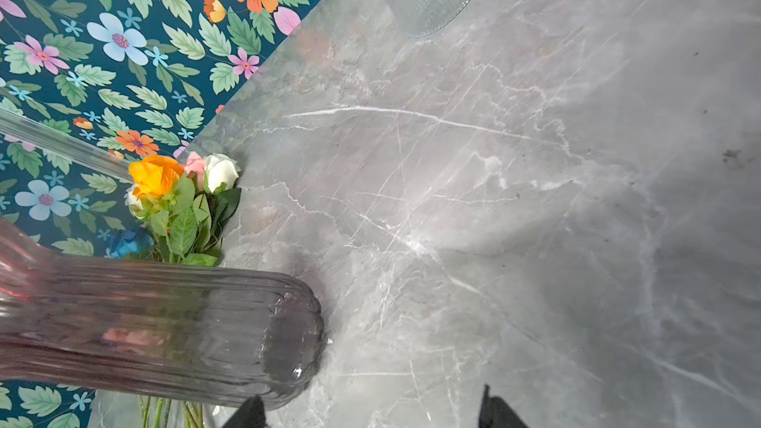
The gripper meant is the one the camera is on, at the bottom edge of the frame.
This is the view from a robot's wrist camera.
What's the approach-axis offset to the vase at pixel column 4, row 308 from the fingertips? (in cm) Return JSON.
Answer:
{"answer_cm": 5.7}
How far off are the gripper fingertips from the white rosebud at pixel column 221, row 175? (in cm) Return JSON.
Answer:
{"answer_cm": 43.7}
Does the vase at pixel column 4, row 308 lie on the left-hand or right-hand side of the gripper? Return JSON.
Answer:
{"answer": "left"}
